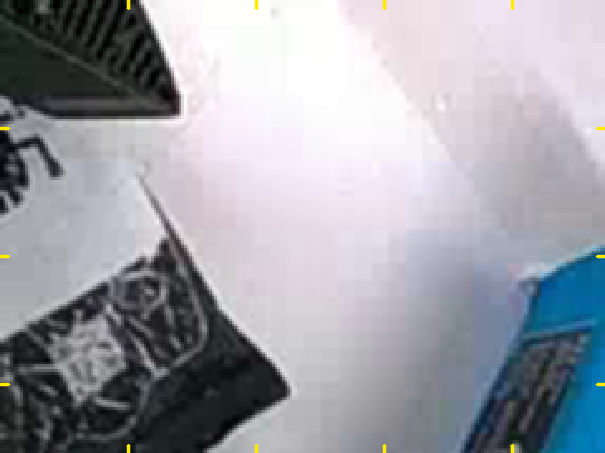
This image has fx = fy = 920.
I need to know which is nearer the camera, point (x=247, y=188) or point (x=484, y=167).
Point (x=247, y=188)
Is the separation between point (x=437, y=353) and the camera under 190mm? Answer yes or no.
No
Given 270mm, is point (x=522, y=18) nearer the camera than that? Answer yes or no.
No
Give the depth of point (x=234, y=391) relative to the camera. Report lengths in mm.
258mm
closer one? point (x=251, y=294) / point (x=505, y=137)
Point (x=251, y=294)
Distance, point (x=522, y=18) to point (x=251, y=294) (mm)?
173mm
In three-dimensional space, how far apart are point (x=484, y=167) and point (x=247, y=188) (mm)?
107mm
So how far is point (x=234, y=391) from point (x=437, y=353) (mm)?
85mm
